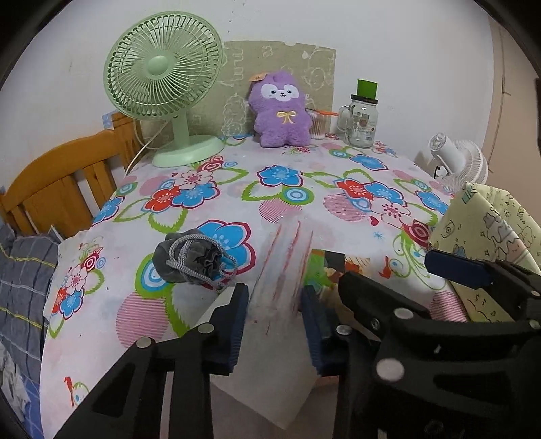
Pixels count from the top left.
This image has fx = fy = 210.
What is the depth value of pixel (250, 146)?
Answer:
450 mm
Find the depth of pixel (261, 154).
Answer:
408 mm
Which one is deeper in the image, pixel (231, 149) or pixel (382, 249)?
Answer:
Pixel (231, 149)
